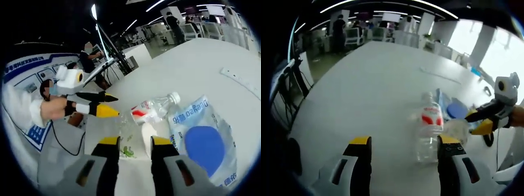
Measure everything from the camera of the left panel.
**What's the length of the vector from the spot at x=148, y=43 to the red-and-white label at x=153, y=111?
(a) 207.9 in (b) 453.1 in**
(a) 207.9 in

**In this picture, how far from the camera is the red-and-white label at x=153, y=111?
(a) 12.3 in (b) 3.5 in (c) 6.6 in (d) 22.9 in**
(c) 6.6 in

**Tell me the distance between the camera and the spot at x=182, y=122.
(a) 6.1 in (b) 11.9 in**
(a) 6.1 in

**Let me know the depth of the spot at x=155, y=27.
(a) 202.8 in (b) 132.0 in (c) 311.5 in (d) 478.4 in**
(b) 132.0 in

